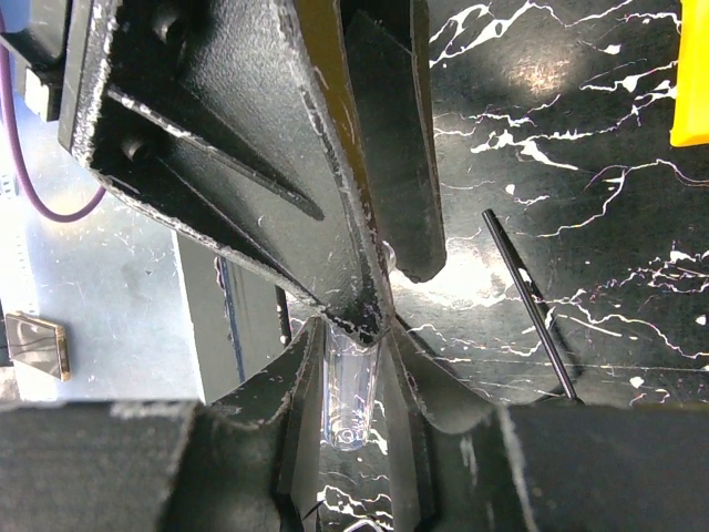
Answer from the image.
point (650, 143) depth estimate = 9 inches
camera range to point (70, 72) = 3 inches
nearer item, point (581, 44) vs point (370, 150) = Point (370, 150)
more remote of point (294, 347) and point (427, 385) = Point (294, 347)
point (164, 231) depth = 18 inches
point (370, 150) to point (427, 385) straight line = 3 inches
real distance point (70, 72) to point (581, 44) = 10 inches
